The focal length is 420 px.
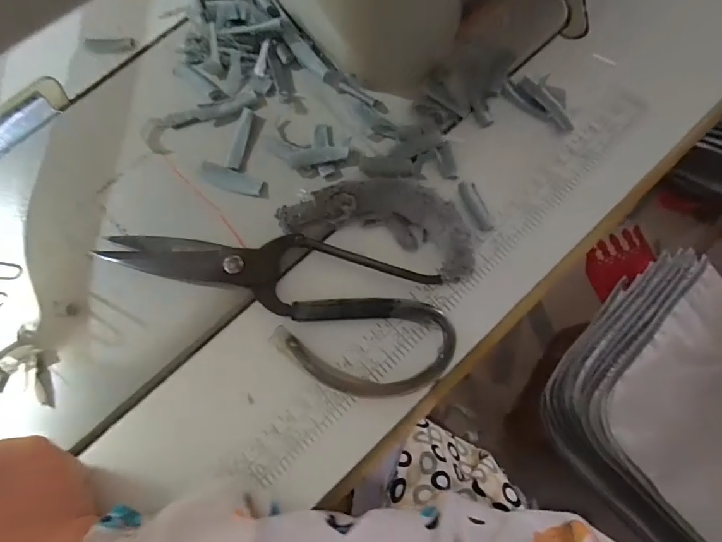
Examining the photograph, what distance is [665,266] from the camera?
0.535 m

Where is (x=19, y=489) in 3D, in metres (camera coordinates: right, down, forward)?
(-0.139, 0.089, 0.175)

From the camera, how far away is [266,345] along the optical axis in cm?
22.9

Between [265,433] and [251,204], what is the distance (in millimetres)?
128

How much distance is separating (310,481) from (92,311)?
6.01 inches

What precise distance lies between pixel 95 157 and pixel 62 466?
0.176 meters

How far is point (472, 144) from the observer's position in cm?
25.4

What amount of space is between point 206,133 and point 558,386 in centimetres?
47.6

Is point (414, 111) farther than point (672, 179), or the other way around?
point (672, 179)

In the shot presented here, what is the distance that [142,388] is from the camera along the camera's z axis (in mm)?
228

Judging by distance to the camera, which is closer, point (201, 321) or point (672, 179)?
point (201, 321)

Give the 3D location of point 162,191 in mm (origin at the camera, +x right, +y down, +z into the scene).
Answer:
(-120, -48, 256)

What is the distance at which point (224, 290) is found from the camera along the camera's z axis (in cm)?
23.4

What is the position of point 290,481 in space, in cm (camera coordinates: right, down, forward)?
(-3.5, 10.6, 21.4)

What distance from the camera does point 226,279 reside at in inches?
9.19

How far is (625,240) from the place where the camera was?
986 mm

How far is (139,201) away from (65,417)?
124 millimetres

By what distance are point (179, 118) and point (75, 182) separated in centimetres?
7.3

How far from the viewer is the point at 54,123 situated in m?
0.272

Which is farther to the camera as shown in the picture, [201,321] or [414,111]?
[414,111]

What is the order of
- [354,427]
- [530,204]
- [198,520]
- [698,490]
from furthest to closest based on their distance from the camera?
[698,490]
[530,204]
[354,427]
[198,520]

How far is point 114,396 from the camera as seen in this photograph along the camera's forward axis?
228 millimetres

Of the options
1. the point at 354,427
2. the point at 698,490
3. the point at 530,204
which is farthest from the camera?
the point at 698,490
